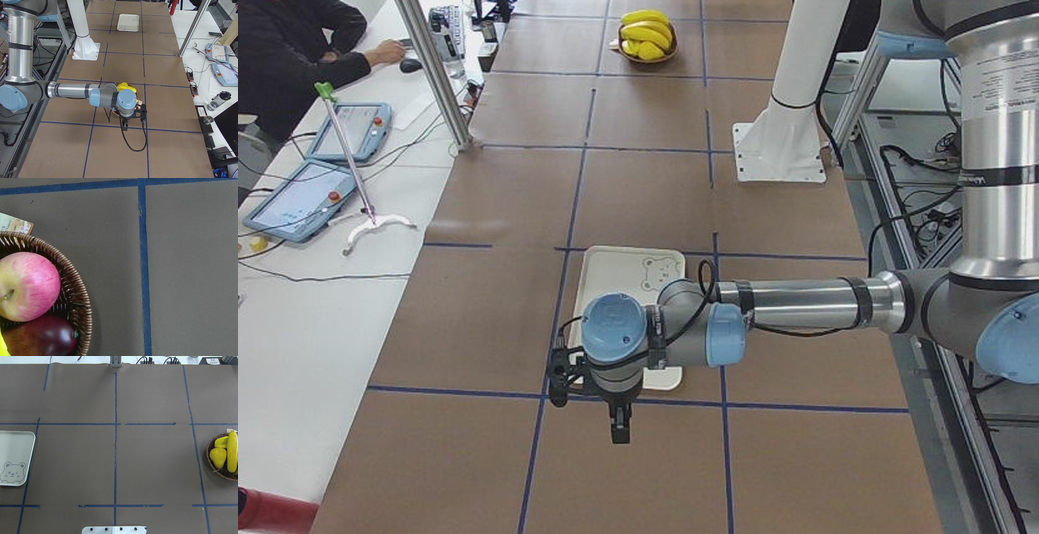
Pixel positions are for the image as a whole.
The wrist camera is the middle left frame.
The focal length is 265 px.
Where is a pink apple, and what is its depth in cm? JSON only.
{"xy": [25, 285], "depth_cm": 29.6}
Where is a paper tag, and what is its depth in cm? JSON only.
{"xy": [7, 225], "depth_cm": 38.0}
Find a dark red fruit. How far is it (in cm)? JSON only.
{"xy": [40, 344], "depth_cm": 31.6}
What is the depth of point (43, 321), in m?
0.325
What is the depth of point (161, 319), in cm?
36.5
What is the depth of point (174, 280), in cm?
36.3
